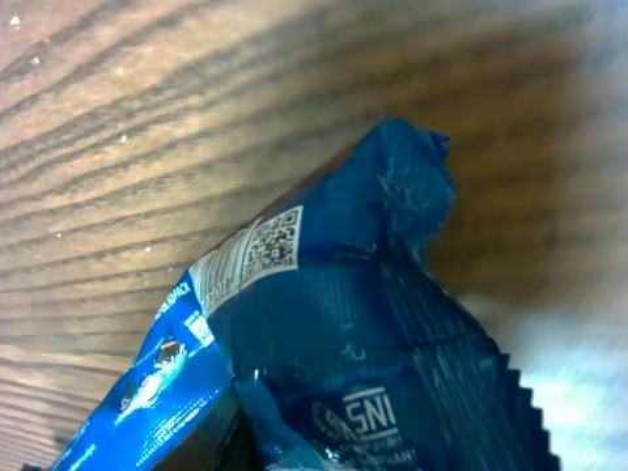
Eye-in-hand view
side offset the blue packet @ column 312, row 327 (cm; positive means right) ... -0.1
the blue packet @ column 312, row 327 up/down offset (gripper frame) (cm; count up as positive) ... 2.9
